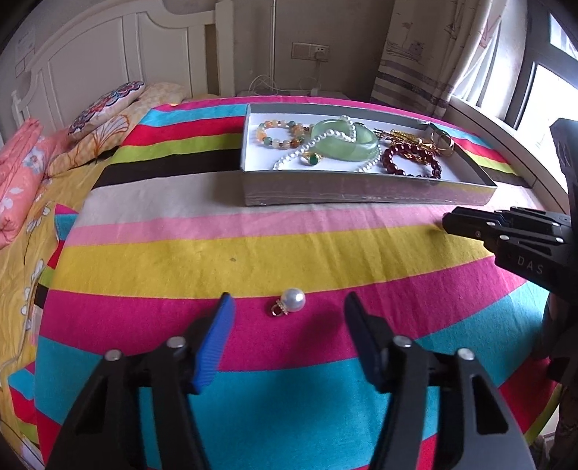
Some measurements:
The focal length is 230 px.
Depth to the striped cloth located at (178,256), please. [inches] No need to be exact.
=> 6
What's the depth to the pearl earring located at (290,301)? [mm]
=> 120
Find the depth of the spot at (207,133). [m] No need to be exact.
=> 0.27
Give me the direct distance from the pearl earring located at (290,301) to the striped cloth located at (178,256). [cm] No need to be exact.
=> 8
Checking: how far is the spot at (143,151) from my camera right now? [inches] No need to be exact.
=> 10
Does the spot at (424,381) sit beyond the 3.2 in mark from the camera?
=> No
